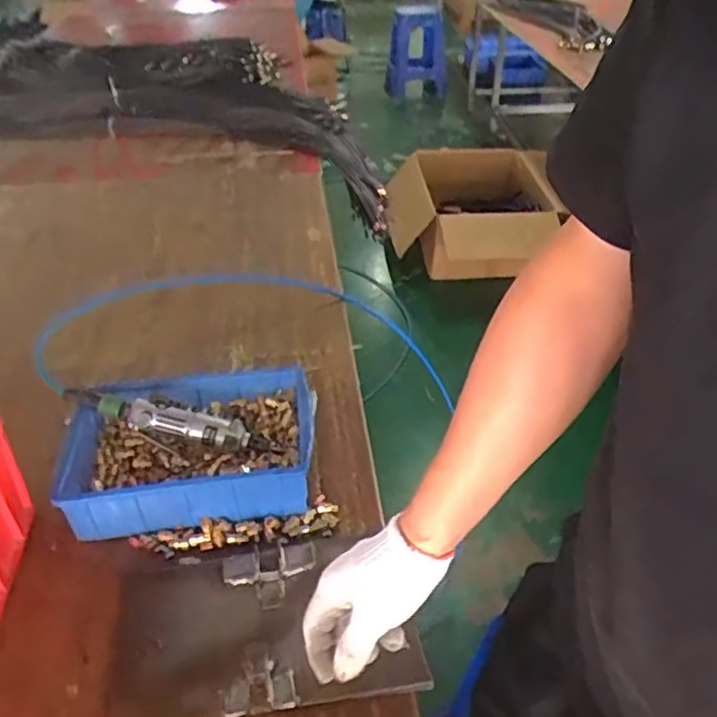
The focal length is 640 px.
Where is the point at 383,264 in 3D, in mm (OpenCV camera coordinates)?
(106, -401, 2744)

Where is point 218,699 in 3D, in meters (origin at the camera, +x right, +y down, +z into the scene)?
(-0.132, 0.322, 0.607)

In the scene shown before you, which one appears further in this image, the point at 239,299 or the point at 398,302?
the point at 398,302

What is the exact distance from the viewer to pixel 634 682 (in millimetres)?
346

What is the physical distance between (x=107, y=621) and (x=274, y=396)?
0.337 m

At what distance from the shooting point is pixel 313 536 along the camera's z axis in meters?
0.763

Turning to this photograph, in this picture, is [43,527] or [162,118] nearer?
[43,527]

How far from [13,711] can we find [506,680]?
0.471 meters

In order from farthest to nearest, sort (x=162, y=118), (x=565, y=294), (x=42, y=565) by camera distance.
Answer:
(x=162, y=118)
(x=42, y=565)
(x=565, y=294)

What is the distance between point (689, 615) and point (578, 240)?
25.0cm

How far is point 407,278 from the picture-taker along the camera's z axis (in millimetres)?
2657

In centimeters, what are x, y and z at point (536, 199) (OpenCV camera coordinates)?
(73.1, -65.1, 264.1)

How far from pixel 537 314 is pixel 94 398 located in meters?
0.608

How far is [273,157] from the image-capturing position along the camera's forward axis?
5.775 feet

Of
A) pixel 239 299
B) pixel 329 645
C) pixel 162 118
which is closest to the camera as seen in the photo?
pixel 329 645

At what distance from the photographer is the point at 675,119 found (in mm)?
275

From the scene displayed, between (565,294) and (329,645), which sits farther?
(329,645)

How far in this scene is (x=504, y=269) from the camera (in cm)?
259.7

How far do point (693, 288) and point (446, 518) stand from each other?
289mm

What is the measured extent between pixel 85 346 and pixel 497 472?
82.4 cm

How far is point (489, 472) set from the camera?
50.6cm

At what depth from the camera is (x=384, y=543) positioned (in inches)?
21.30

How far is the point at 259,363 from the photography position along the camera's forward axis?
3.488ft
